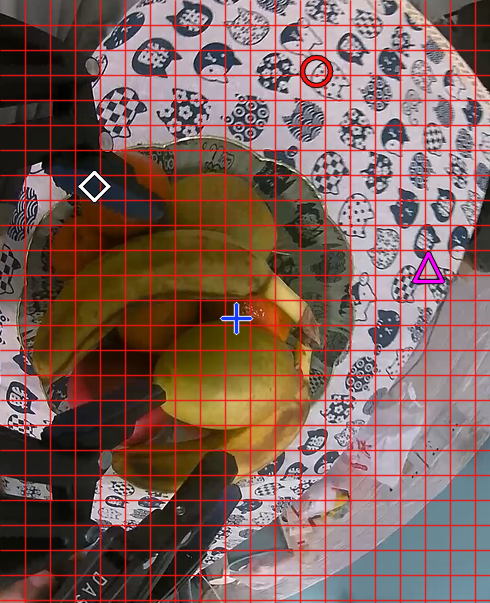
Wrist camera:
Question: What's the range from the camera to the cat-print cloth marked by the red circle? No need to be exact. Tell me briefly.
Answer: It's about 18 cm away.

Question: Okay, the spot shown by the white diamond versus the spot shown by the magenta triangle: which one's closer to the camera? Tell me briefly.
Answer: The spot shown by the white diamond is the nearer one.

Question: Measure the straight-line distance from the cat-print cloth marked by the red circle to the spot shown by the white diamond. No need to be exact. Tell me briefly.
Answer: Approximately 23 cm.

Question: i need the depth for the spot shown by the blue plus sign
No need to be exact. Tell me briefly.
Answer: It's 15 cm away.

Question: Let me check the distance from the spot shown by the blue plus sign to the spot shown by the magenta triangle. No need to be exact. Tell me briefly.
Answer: About 24 cm apart.

